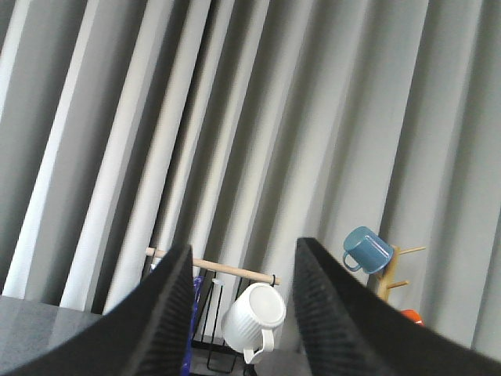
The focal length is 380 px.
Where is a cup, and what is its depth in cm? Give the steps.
Location: (371, 254)
Opposite edges: (346, 239), (382, 267)
Size in the image = sqrt((382 - 346)^2 + (267 - 239)^2) = 46 px
Physical size ≈ 9.0 cm
Distance = focal length * physical size / size in the image = 380 * 9.0 / 46 = 74.3 cm
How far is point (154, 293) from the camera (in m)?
0.09
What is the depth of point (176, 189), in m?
0.82
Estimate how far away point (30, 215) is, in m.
0.75
